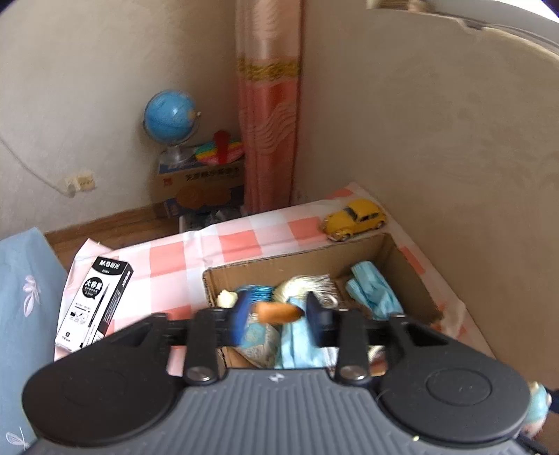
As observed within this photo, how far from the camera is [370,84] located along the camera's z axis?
40.9 cm

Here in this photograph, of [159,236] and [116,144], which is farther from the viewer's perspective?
[159,236]

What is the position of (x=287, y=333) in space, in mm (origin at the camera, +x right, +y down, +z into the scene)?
(10, 90, 230)

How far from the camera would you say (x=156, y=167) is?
1079 mm

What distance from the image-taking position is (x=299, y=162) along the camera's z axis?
0.824 metres

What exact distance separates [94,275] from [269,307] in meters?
0.308

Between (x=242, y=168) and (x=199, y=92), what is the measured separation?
390 millimetres

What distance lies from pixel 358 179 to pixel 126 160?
994mm

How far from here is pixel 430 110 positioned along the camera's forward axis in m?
0.301

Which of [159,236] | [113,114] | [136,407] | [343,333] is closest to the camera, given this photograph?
[136,407]

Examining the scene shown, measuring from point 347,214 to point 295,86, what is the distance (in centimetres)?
48.9

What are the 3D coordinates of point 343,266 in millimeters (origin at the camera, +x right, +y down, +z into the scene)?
(86, 40, 327)

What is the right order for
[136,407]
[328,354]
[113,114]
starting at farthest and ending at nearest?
[113,114] → [328,354] → [136,407]

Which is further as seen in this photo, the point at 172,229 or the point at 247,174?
the point at 172,229

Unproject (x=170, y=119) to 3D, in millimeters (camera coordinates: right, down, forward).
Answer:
(-371, -405, 789)

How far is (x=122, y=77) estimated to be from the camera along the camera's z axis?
2.488 ft

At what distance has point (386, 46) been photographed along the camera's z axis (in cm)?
33.0

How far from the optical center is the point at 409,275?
0.278 m

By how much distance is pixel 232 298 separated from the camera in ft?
0.893

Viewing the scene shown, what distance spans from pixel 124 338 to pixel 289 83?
75.2cm

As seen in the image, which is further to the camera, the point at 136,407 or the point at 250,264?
the point at 250,264

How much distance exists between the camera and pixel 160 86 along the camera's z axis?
85.3 centimetres

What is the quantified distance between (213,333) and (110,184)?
49.66 inches
